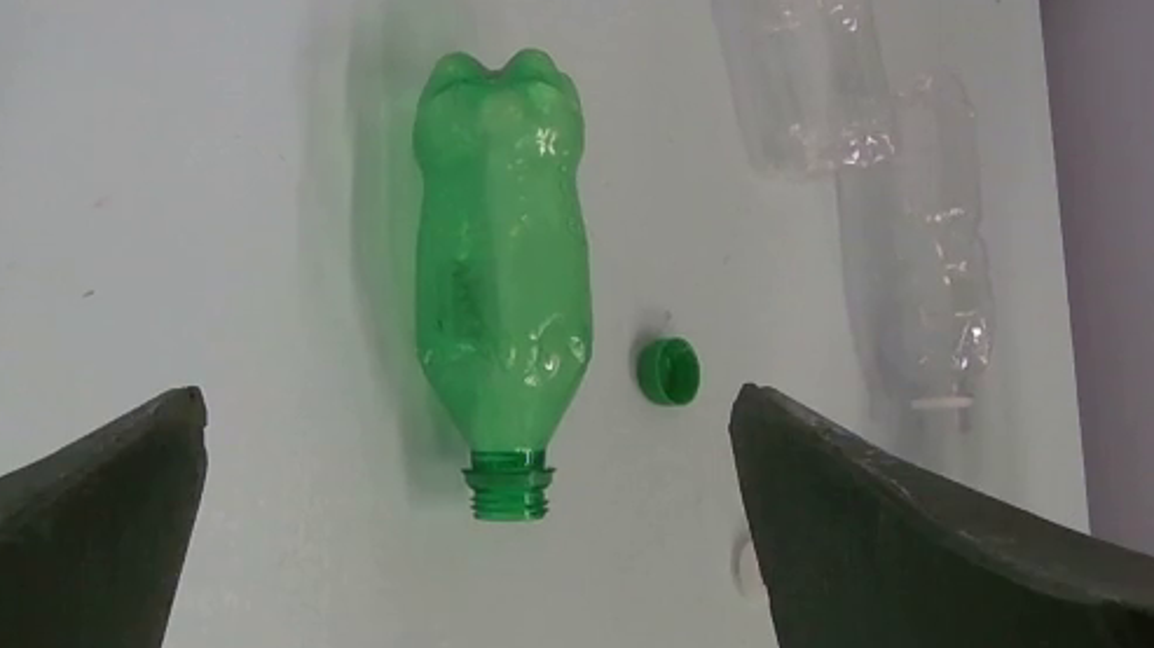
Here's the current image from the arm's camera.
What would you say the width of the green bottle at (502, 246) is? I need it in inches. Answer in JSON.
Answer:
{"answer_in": 2.3}
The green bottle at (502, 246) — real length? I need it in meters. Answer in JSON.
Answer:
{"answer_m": 0.151}
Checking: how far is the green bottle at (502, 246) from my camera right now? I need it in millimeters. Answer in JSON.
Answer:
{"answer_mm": 302}
